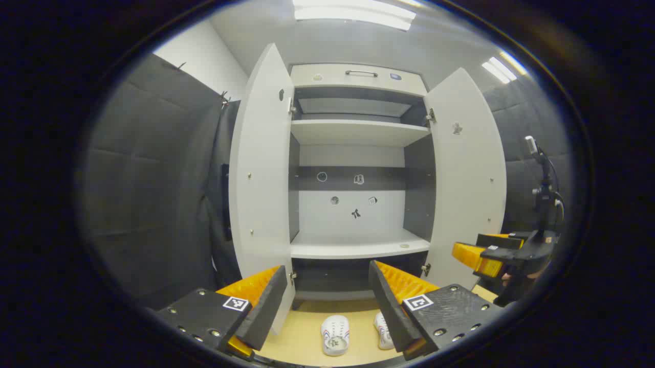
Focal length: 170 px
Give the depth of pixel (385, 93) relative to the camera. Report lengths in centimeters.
56.3 cm
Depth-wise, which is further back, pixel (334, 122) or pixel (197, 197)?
pixel (197, 197)
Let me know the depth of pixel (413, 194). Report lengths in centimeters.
65.2 cm
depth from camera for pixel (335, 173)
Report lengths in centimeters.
74.6 cm
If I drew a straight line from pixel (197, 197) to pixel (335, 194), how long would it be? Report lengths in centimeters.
73.8 cm
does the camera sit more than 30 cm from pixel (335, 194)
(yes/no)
yes
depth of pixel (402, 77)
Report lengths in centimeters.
53.4 cm
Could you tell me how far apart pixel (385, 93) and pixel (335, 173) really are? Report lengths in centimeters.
47.3 cm
